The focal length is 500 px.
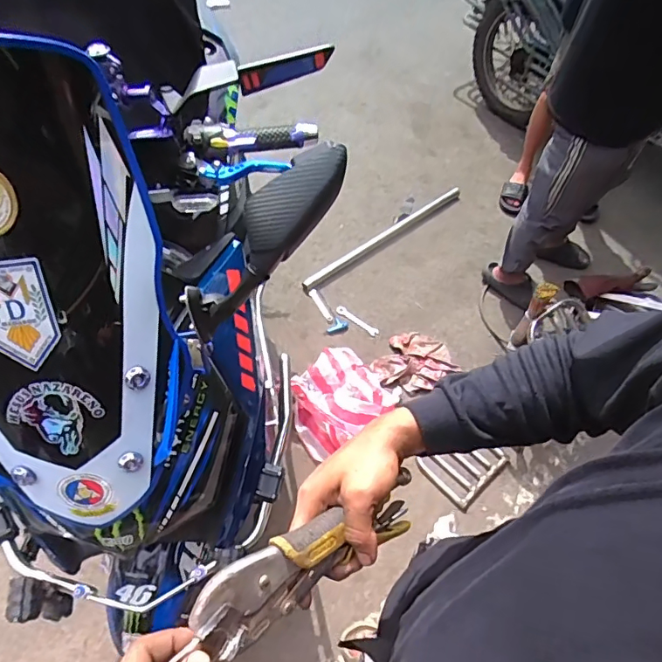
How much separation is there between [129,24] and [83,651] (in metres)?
1.48

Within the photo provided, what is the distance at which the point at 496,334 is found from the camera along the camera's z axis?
186.6 centimetres

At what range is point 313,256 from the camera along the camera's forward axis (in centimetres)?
204.7

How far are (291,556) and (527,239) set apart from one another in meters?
1.62

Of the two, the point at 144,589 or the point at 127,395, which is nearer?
the point at 127,395

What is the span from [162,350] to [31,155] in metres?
0.40

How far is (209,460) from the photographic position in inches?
32.87

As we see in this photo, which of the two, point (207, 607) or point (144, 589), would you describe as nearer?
point (207, 607)

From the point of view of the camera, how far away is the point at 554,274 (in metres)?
2.03

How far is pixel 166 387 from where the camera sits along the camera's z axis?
0.64 meters

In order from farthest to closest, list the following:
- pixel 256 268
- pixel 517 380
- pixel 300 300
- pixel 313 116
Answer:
pixel 313 116, pixel 300 300, pixel 256 268, pixel 517 380

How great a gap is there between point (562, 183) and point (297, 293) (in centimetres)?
101.3

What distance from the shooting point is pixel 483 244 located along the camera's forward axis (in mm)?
2181

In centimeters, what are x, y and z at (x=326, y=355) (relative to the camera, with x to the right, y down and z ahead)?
(-1.7, 8.8, 170.4)

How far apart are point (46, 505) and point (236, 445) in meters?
0.31

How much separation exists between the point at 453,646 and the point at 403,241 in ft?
6.26

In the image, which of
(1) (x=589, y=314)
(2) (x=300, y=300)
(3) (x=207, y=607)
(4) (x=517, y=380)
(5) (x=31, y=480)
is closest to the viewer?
(3) (x=207, y=607)

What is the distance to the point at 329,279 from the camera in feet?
6.49

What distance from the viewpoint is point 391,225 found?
2178 mm

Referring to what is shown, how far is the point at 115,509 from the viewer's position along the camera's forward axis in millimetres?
677

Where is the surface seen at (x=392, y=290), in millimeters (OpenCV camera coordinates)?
(247, -159, 2023)

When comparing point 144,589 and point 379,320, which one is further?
point 379,320

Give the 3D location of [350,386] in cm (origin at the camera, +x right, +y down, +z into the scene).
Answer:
(6.3, 18.2, 161.3)
